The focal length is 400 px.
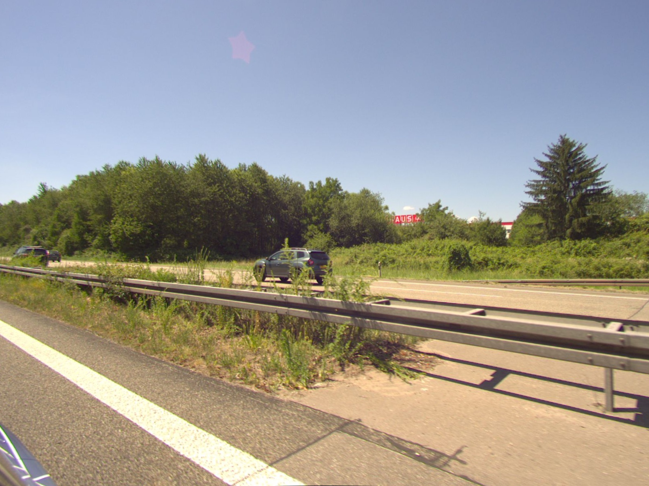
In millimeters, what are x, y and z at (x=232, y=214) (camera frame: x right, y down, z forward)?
(-16111, -4919, 70814)

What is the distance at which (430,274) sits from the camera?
29.2 meters

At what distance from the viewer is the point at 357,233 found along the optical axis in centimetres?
7204

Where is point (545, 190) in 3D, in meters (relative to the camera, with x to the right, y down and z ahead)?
(29.45, -6.72, 53.49)

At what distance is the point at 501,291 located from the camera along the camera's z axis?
1700cm

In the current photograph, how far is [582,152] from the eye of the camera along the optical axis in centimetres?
5112

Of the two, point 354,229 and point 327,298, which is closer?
point 327,298

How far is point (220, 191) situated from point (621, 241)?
59348mm

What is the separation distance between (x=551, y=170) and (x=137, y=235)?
5916 centimetres

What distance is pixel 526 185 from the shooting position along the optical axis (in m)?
53.4

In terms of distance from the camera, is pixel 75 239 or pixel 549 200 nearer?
pixel 549 200

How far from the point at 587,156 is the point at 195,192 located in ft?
188

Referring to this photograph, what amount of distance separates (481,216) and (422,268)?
41371 mm

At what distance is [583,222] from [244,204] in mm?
51470

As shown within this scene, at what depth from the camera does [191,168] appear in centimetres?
7152

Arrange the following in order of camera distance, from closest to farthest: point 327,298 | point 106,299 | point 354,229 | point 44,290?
1. point 106,299
2. point 327,298
3. point 44,290
4. point 354,229

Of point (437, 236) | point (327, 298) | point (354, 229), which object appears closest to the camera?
point (327, 298)

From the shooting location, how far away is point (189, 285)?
25.9ft

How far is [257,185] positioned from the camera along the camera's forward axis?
74704 millimetres

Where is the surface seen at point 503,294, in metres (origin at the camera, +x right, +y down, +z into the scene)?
(7.03, 1.94, 15.76)

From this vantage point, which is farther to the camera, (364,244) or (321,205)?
(321,205)

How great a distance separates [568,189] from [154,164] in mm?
60619

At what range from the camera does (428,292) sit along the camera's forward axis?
1577 centimetres
